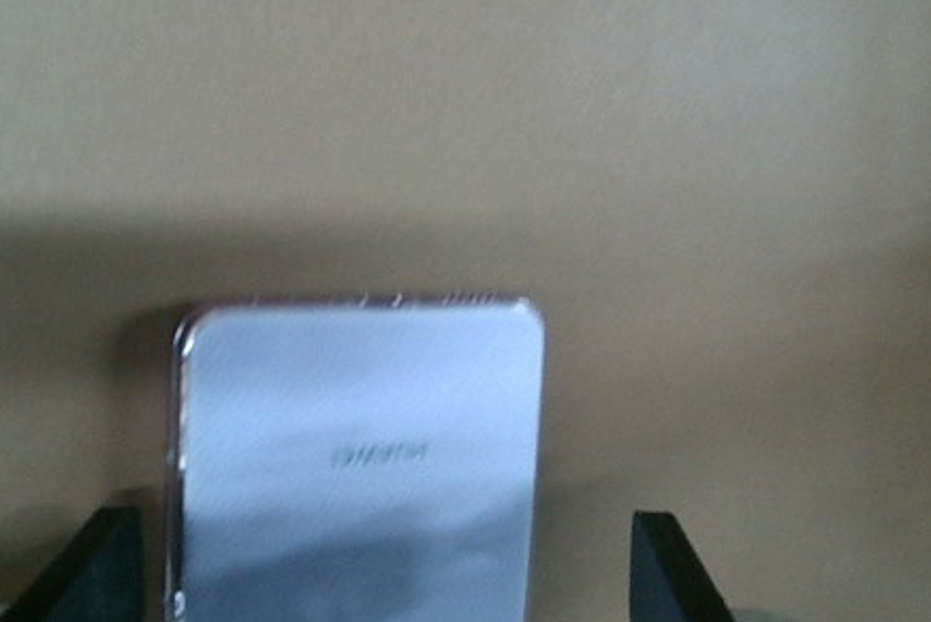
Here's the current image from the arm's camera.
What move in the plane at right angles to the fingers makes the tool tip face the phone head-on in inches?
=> 0.2 left, then 0.8 up
